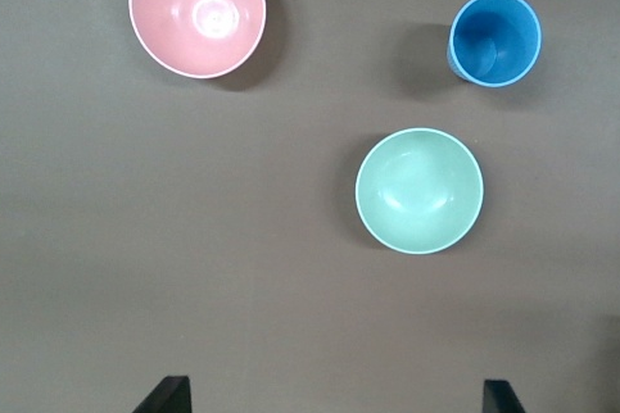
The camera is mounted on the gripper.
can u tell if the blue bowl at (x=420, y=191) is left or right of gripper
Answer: right
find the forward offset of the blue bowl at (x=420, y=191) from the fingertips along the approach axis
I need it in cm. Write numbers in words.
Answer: forty-one centimetres
